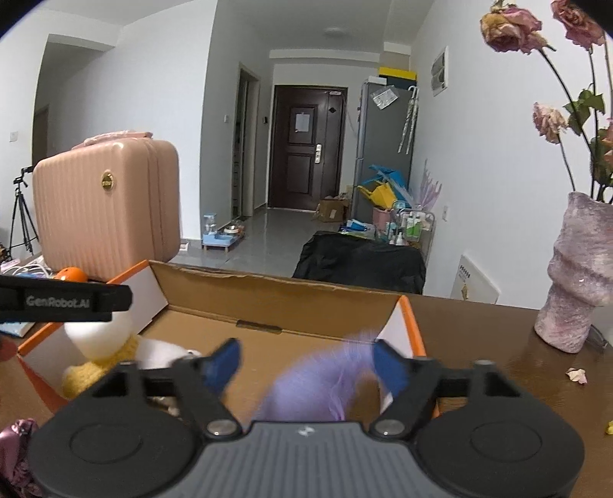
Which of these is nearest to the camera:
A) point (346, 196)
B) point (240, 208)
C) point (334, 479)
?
point (334, 479)

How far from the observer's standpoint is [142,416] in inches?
2.08

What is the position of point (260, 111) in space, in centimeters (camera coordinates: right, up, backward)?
(-68.1, 237.2, -356.7)

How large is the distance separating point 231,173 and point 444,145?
2408 millimetres

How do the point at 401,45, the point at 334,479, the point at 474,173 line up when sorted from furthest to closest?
the point at 401,45, the point at 474,173, the point at 334,479

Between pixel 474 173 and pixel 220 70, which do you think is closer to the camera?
pixel 474 173

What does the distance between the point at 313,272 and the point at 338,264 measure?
10.4 centimetres

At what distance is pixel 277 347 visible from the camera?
31.1 centimetres

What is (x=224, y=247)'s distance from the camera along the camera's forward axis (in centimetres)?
278.7

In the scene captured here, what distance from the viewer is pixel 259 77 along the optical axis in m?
3.20

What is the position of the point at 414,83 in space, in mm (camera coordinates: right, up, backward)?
(1062, 1920, -2210)

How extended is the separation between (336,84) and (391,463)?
4673mm

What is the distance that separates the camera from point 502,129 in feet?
2.71

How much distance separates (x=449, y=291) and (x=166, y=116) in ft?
9.09

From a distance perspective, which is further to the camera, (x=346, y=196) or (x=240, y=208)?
(x=346, y=196)

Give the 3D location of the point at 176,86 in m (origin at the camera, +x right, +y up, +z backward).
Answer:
(-1.240, 1.800, -2.045)

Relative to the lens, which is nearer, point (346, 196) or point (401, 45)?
point (401, 45)

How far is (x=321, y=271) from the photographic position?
113.4 cm

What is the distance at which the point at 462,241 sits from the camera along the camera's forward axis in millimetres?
1264

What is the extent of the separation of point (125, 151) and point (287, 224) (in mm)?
3588

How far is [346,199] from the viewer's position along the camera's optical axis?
161.00 inches

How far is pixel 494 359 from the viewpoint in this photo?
0.985 ft

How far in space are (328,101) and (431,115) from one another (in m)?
2.54
